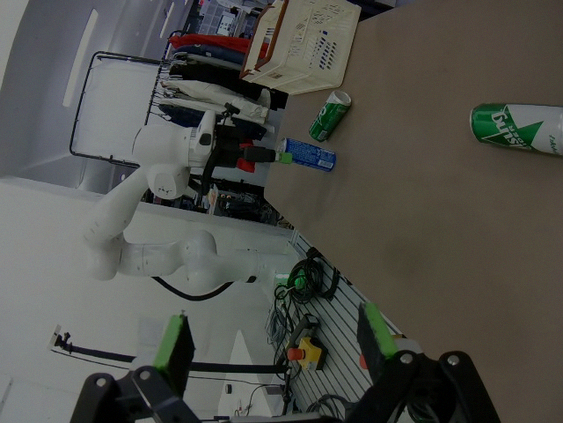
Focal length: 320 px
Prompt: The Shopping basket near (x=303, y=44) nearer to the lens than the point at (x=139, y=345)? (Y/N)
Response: Y.

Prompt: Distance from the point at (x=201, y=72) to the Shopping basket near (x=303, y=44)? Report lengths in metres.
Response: Approx. 1.42 m.

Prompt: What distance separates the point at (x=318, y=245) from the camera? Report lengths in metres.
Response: Approx. 0.75 m.

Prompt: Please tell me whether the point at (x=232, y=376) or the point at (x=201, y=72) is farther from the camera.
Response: The point at (x=201, y=72).

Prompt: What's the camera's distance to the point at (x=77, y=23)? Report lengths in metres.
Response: Approx. 2.21 m.

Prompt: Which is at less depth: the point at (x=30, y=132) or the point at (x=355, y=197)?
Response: The point at (x=355, y=197).

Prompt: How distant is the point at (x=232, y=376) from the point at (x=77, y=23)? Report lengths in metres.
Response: Approx. 3.31 m.

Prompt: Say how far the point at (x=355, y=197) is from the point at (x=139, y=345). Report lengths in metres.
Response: Approx. 2.17 m.

